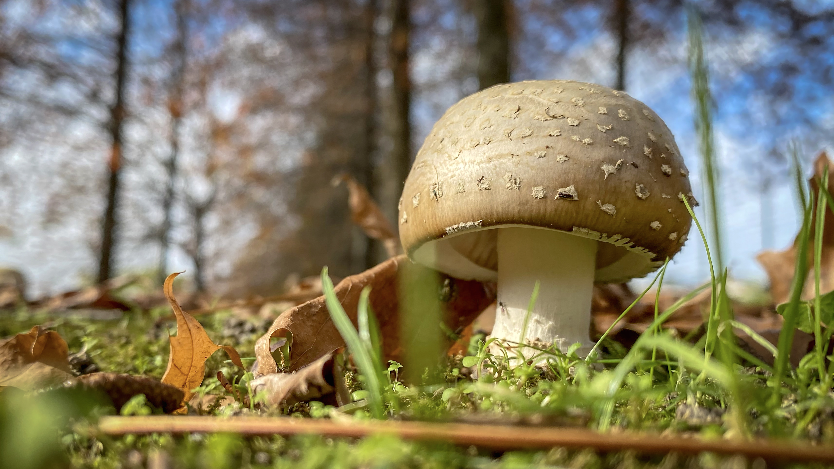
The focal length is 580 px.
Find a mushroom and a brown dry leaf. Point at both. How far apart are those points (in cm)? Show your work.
Mushroom: pixel (555, 218), depth ≈ 15.0 cm
Brown dry leaf: pixel (383, 307), depth ≈ 19.1 cm
Gap across the image ≈ 5.4 cm
Depth gap = 19.1 − 15.0 = 4.1 cm
Straight-line distance = √(gap across the image² + depth gap²) = √(5.4² + 4.1²) = 6.8 cm
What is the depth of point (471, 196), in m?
0.15
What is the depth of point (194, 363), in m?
0.14
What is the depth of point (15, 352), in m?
0.14
